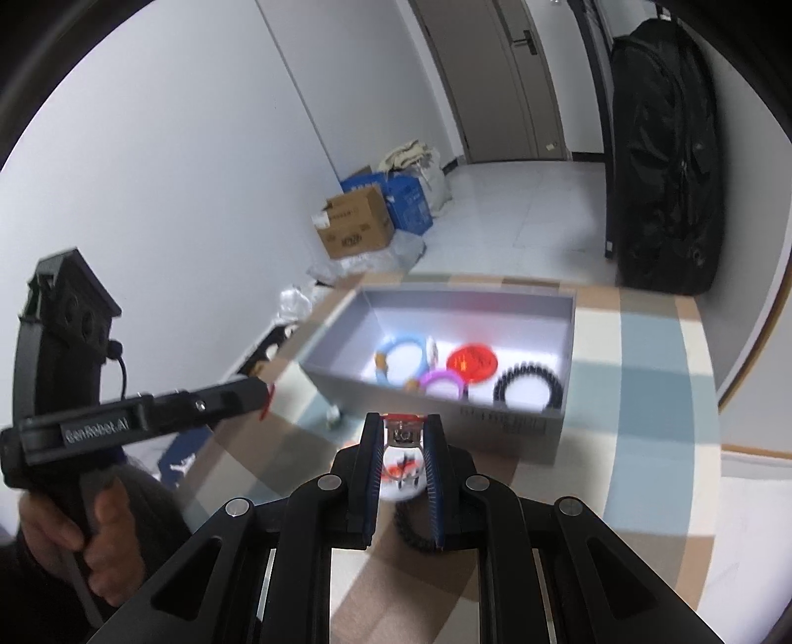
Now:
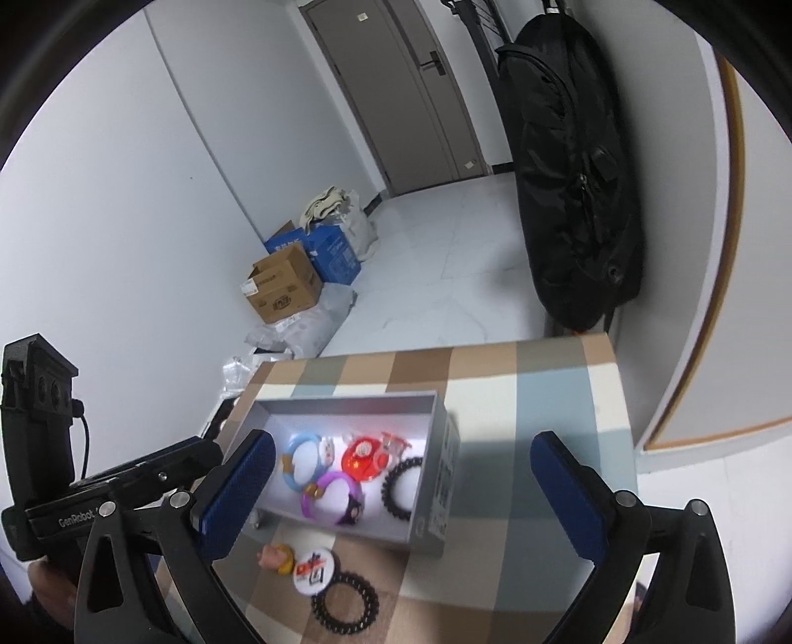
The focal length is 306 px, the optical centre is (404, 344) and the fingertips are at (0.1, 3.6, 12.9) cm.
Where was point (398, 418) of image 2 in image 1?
[522, 322]
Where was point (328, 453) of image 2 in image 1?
[434, 353]
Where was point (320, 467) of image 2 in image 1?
[424, 365]
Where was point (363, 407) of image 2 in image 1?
[486, 305]
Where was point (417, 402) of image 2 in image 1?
[551, 303]
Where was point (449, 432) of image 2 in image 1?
[571, 344]
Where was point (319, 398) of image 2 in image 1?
[435, 291]
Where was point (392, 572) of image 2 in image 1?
[500, 473]
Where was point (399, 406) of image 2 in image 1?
[529, 307]
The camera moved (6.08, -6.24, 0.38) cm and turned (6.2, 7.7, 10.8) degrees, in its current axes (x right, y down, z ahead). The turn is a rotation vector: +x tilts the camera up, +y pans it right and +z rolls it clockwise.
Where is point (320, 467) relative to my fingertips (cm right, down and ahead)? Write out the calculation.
In image 1: (424, 365)
Lens distortion: too large to triangulate
Estimated depth ~ 24.4 cm
Right of the camera ~ -7.3 cm
Down from the camera ~ 10.7 cm
Offset = (right, down, depth) - fingertips = (-7.3, 10.7, 24.4) - (0.1, 3.6, 12.9) = (-7.4, 7.1, 11.5) cm
Between the fingers? no
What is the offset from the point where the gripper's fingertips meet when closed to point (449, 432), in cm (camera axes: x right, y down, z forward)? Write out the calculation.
In image 1: (571, 344)
Lens distortion: too large to triangulate
Estimated depth ~ 20.3 cm
Right of the camera ~ 3.1 cm
Down from the camera ~ 6.1 cm
Offset = (right, down, depth) - fingertips = (3.1, 6.1, 20.3) - (0.1, 3.6, 12.9) = (3.0, 2.5, 7.4) cm
Between the fingers? no
